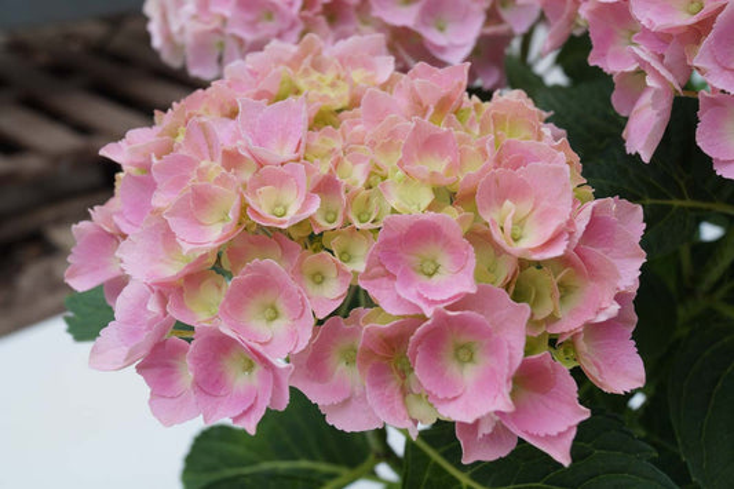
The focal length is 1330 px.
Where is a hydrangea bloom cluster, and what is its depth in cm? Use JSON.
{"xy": [372, 229], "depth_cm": 41.9}
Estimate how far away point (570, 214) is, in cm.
41.0
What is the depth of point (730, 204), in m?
0.513
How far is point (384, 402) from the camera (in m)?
0.400
